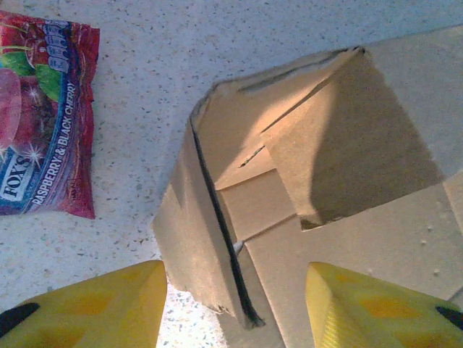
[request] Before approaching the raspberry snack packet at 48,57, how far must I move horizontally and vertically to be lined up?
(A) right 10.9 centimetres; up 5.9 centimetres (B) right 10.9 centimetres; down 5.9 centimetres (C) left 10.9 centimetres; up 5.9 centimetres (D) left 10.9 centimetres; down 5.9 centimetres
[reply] C
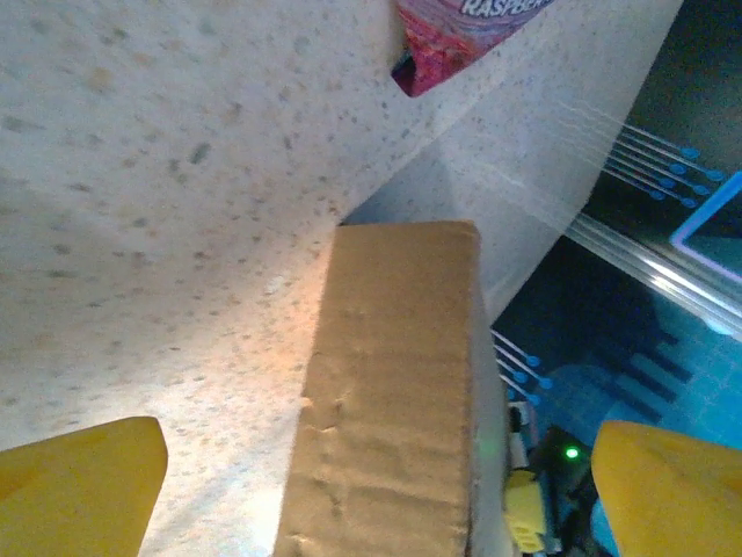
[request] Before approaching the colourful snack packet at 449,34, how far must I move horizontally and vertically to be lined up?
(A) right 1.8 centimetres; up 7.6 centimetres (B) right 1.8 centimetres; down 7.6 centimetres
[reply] A
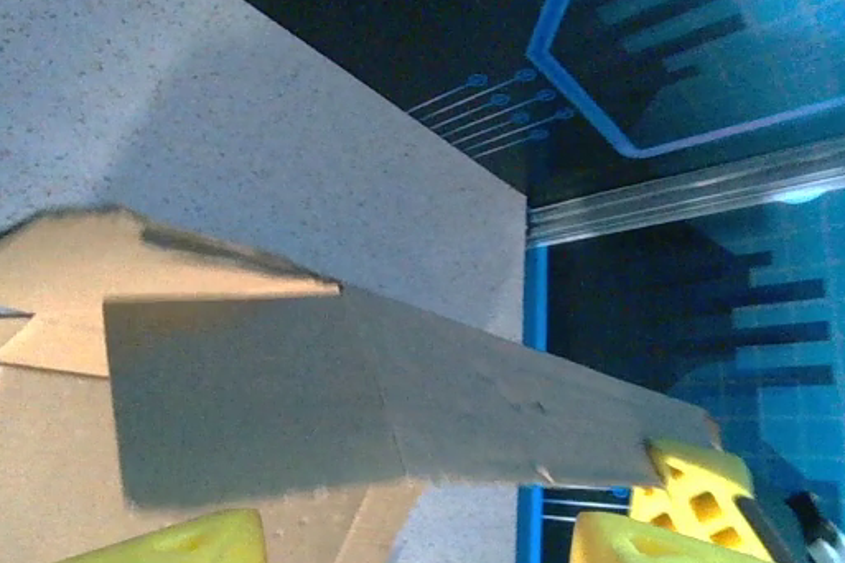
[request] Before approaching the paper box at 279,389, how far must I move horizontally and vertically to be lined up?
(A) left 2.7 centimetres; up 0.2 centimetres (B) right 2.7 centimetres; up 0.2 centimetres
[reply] A
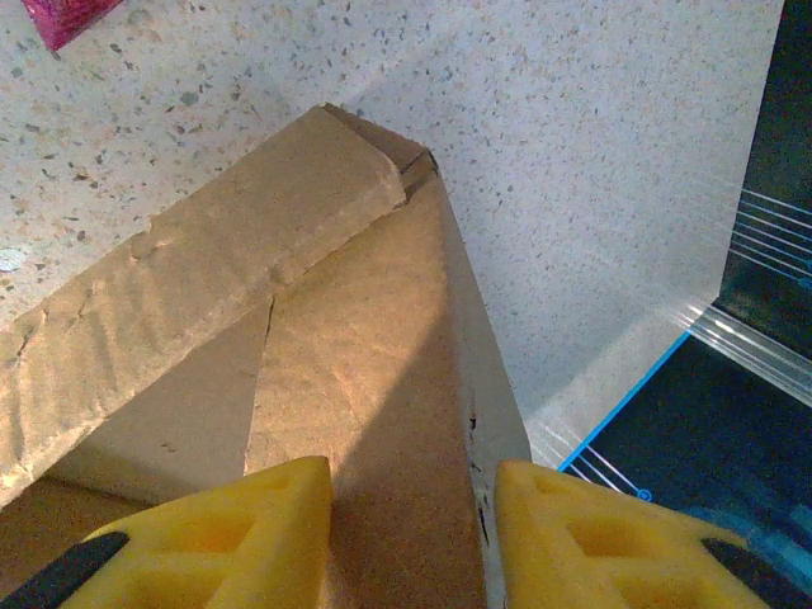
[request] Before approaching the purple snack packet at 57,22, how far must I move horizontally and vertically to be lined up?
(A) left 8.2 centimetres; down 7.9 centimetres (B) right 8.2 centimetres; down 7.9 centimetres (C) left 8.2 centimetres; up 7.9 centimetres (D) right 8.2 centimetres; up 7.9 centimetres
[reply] C
